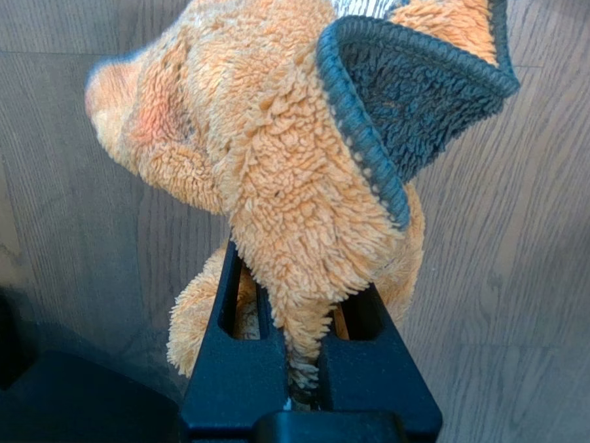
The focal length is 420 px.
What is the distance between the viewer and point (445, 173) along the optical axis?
40.8cm

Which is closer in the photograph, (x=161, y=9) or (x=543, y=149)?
(x=161, y=9)

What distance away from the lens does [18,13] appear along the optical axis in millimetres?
338

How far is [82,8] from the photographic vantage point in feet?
1.11

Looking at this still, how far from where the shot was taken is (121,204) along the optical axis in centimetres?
41.6

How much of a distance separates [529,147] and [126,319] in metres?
0.46

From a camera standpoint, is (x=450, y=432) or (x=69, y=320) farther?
(x=450, y=432)

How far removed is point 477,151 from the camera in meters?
0.40

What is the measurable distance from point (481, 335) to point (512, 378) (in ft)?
0.26

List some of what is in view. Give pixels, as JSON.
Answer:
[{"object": "cloth", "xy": [277, 168]}]

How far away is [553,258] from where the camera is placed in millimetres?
449

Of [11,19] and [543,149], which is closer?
[11,19]

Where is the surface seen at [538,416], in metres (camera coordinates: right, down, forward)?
(0.296, 0.239, 0.541)

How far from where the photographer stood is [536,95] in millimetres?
383

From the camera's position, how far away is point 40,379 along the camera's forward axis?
1.410 ft

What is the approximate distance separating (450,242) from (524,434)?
0.996ft

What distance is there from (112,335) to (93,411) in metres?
0.09

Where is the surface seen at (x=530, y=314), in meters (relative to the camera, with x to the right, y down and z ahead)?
(0.251, 0.101, 0.477)
